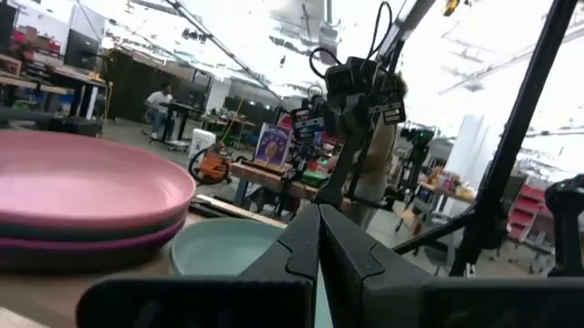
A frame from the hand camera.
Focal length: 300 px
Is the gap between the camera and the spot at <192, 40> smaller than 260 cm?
No.
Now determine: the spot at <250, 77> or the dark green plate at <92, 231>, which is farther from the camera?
spot at <250, 77>
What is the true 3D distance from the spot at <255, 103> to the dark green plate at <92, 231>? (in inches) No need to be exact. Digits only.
219
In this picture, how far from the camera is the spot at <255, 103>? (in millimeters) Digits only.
5591
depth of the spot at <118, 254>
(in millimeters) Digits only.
211
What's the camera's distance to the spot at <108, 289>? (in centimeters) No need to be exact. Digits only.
3
